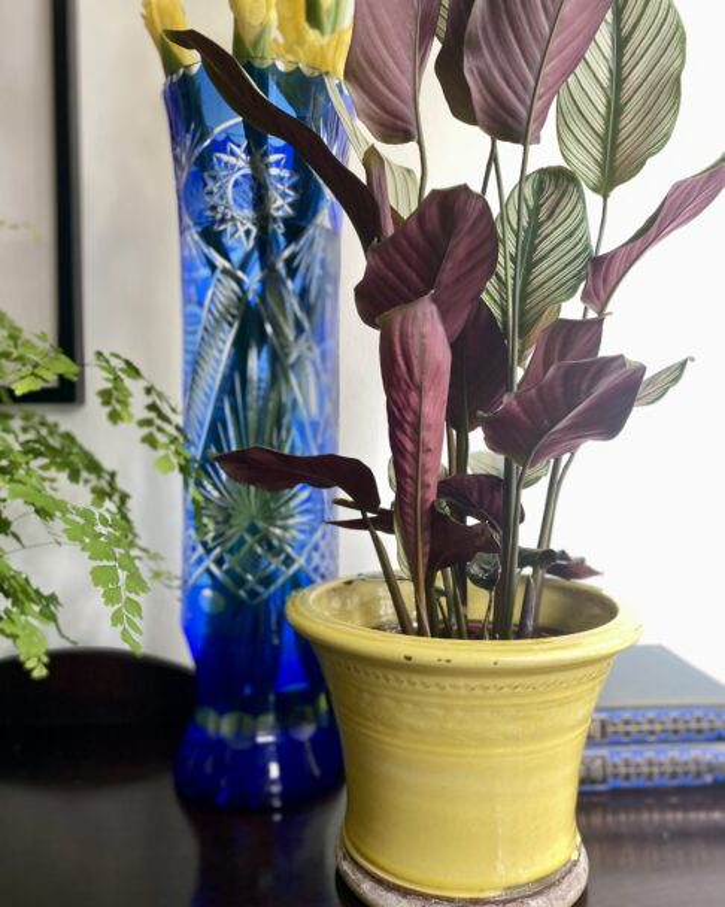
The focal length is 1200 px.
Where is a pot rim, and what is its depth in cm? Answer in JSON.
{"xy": [457, 652], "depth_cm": 49.4}
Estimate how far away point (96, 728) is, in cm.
78.5
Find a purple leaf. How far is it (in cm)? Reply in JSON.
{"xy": [416, 419], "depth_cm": 48.5}
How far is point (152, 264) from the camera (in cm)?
81.3
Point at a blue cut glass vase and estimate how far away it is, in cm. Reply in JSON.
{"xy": [248, 406], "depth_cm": 65.4}
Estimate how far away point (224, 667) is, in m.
0.661
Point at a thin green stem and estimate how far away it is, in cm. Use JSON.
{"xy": [512, 379], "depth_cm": 54.5}
